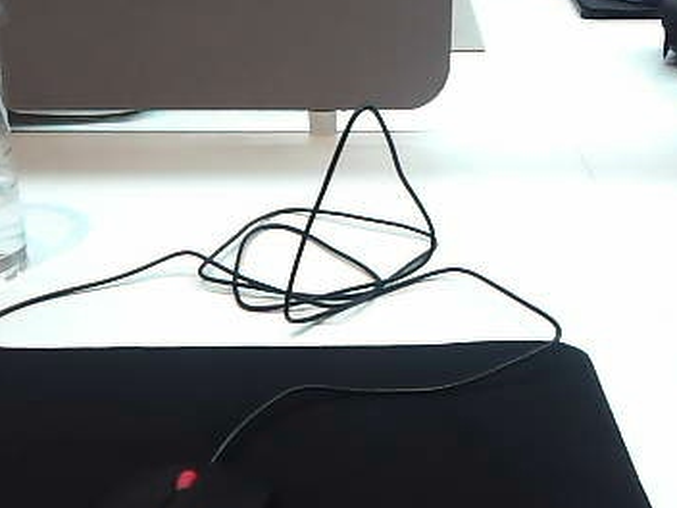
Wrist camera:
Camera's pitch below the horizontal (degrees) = 26
